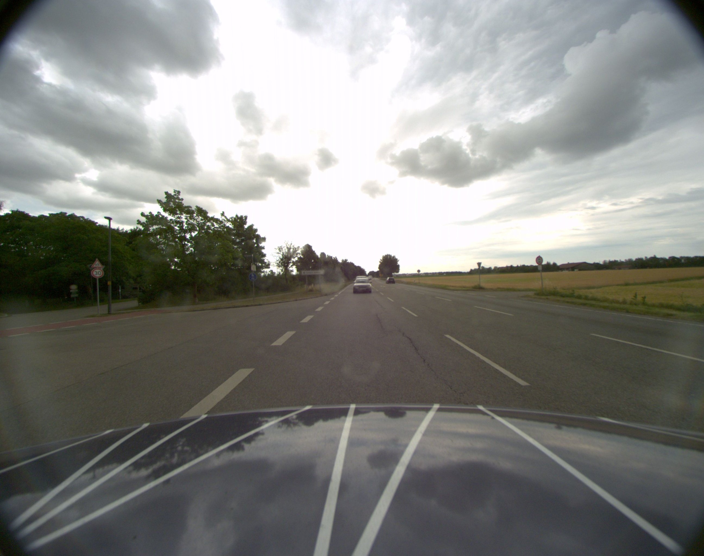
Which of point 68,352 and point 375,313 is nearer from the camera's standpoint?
point 68,352

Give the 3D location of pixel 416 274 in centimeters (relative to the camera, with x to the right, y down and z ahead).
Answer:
(1186, -123, 4635)

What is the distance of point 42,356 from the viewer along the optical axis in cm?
649

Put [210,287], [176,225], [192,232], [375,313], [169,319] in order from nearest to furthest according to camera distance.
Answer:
1. [375,313]
2. [169,319]
3. [176,225]
4. [192,232]
5. [210,287]

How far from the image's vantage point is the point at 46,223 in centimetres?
3378

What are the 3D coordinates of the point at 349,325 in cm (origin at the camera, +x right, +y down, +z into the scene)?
(-14, 155, 855)

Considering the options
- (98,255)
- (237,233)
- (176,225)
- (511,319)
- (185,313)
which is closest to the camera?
(511,319)

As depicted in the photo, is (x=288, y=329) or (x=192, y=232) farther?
(x=192, y=232)

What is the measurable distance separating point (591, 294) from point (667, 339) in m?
15.2

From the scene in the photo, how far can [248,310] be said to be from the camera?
1475cm

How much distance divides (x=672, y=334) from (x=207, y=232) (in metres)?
26.8

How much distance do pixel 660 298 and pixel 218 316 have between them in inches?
947

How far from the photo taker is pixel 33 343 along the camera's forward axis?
8.18 metres

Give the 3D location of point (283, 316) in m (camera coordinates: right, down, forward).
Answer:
(-3.20, 1.63, 11.30)

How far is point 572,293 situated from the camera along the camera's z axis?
17.4m

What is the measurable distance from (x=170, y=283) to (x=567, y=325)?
28.5 meters

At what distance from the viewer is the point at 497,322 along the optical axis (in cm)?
847

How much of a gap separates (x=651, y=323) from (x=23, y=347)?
1967 cm

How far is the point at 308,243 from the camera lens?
5510cm

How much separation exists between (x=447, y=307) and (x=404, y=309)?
7.39 feet

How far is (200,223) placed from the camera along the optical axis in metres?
23.9

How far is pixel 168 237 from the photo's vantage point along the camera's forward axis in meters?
21.8

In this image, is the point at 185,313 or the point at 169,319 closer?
the point at 169,319
